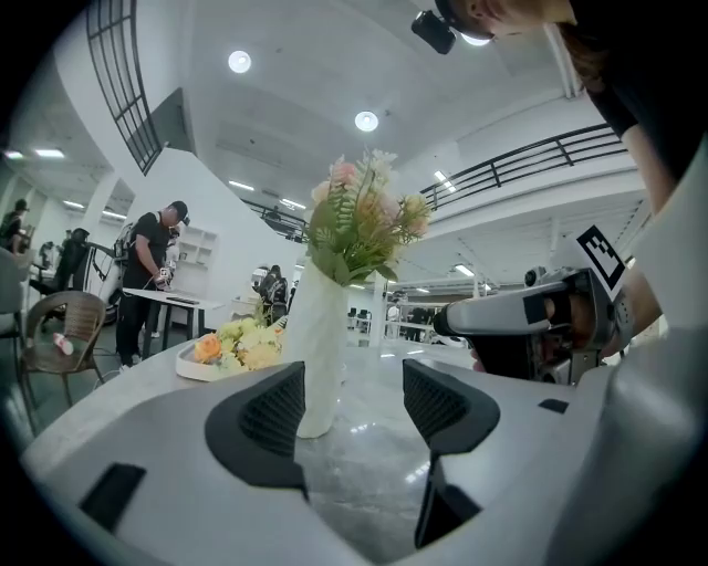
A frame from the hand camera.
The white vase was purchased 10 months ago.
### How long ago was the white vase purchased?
10 months ago.

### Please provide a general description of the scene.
A gripper faces a tall white vase of pink, white and green flowers on a glossy table, with a shallow white tray of orange and yellow flowers beside it. A person at the right holds a second gripper-like device bearing a black-and-white marker. Behind them is a large white hall with ceiling lights, dark railings and several other people, including one in dark clothing standing at a small table.

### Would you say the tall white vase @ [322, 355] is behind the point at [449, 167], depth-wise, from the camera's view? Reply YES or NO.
NO

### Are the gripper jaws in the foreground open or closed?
The gripper jaws are open.

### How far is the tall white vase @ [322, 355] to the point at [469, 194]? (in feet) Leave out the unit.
11.1

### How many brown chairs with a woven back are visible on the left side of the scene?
One chair.

